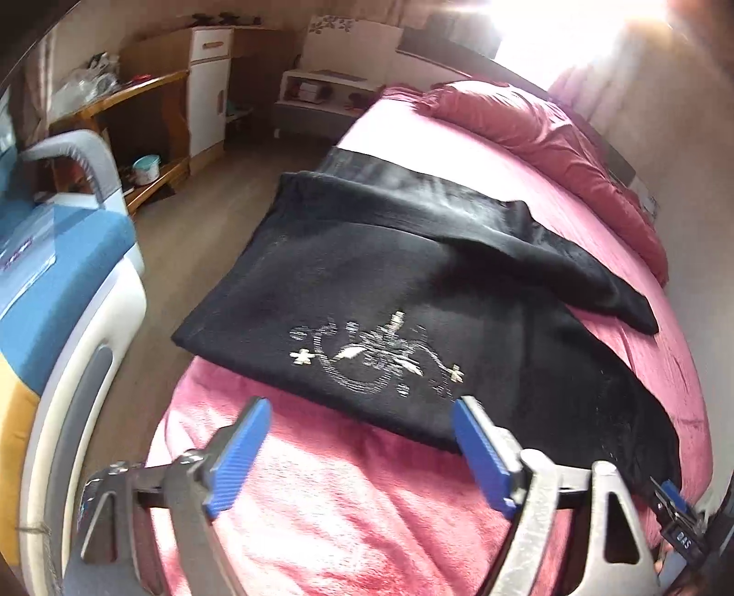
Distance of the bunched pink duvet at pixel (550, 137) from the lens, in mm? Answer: I'd estimate 731 millimeters.
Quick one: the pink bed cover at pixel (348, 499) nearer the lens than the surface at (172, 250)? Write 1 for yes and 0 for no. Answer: 1
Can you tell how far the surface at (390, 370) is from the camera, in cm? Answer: It's roughly 19.6 centimeters from the lens.
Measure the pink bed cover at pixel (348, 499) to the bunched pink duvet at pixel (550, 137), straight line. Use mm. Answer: Roughly 1257 millimeters in a straight line.
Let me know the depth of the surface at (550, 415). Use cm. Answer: It's roughly 20.7 centimeters from the lens.
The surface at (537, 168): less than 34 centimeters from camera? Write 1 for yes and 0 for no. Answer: 0
